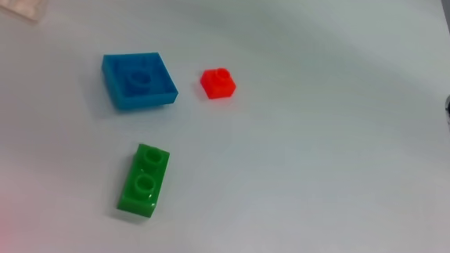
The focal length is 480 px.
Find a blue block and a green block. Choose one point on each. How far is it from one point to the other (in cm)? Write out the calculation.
Blue block: at (138, 81), depth ≈ 25.7 cm
Green block: at (143, 183), depth ≈ 21.6 cm
Offset across the image ≈ 4.8 cm
Depth offset = 25.7 - 21.6 = 4.1 cm
Total distance = √(offset across the image² + depth offset²) = √(4.8² + 4.1²) = 6.3 cm
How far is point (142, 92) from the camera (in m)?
0.25
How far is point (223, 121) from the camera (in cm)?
27.4
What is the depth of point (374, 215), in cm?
27.1
